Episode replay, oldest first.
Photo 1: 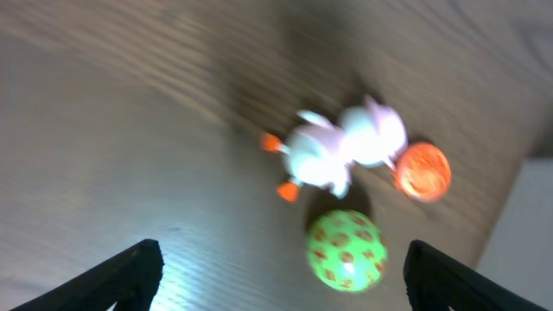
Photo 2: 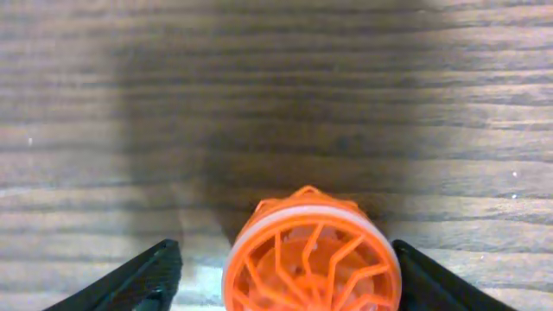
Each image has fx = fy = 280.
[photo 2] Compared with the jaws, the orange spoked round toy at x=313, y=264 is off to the right.
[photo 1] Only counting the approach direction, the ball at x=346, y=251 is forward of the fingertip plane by 9 cm.
